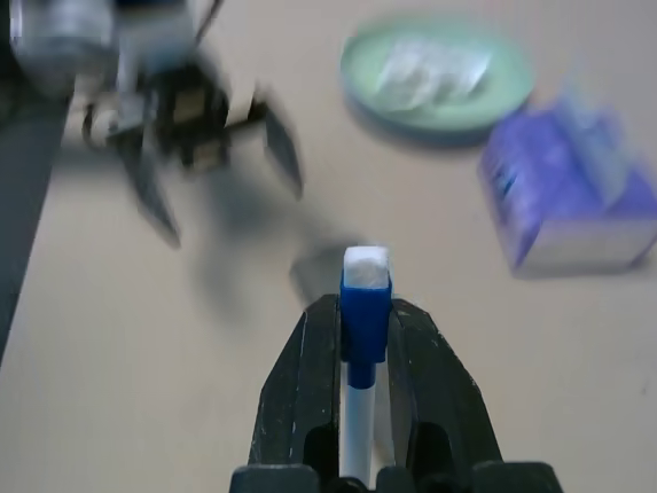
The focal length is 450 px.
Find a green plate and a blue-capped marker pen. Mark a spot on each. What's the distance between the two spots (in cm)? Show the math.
Green plate: pixel (508, 83), depth ≈ 45.2 cm
Blue-capped marker pen: pixel (365, 304), depth ≈ 11.4 cm
Gap in the image plane ≈ 27.0 cm
Depth gap = 45.2 − 11.4 = 33.8 cm
Total distance = √(gap in the image plane² + depth gap²) = √(27.0² + 33.8²) = 43.3 cm
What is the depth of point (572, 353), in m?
0.311
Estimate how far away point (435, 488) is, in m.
0.064
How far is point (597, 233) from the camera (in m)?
0.319
